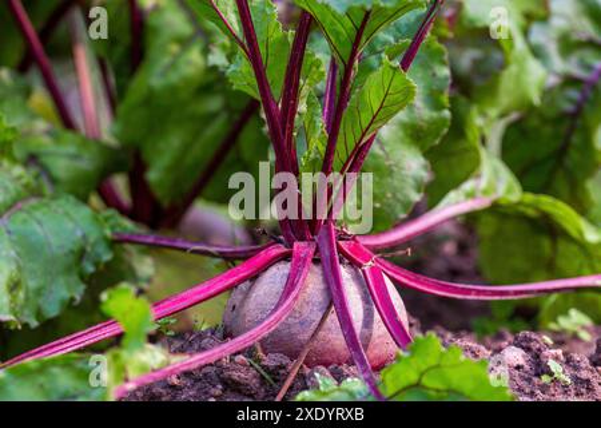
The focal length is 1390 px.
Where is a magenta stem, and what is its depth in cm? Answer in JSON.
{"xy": [246, 339], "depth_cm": 54.6}
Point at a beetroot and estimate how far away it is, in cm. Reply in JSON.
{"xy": [310, 316], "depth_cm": 59.2}
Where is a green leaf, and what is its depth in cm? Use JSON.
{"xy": [420, 379], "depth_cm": 51.7}
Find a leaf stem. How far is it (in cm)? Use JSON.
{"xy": [90, 110], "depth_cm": 98.0}
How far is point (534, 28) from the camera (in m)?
0.906
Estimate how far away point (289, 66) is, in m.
0.582
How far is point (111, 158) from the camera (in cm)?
85.8
